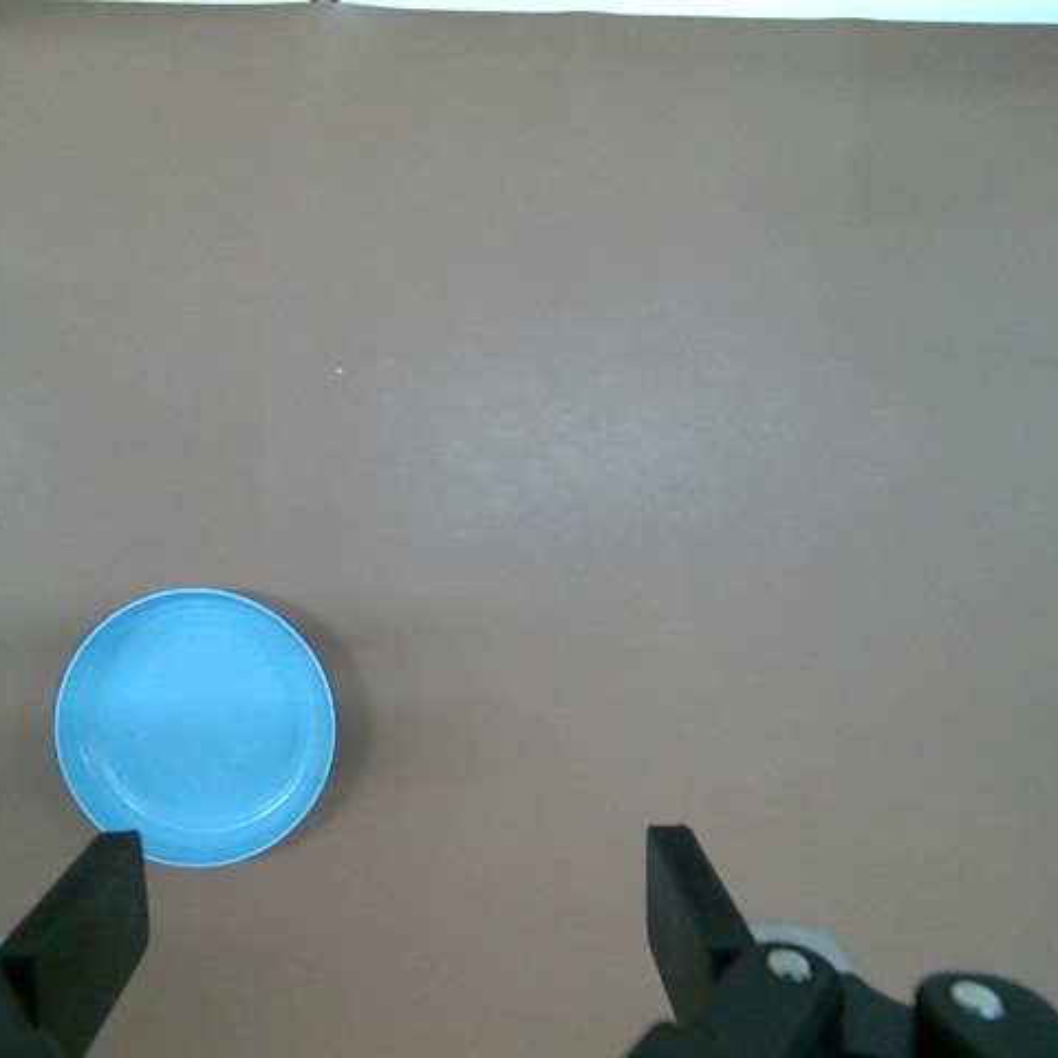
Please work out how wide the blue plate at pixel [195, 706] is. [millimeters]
approximately 195 mm
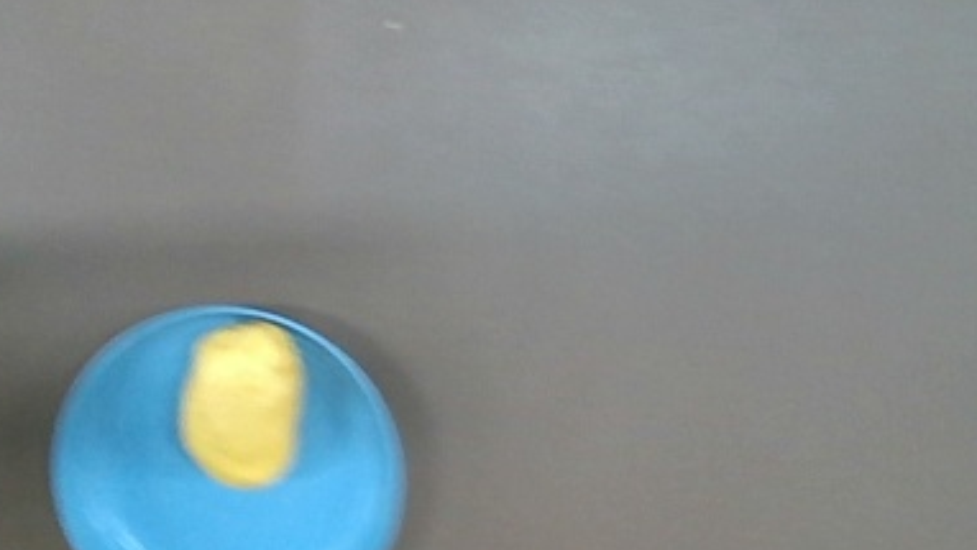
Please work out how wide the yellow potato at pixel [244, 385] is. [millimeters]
approximately 66 mm
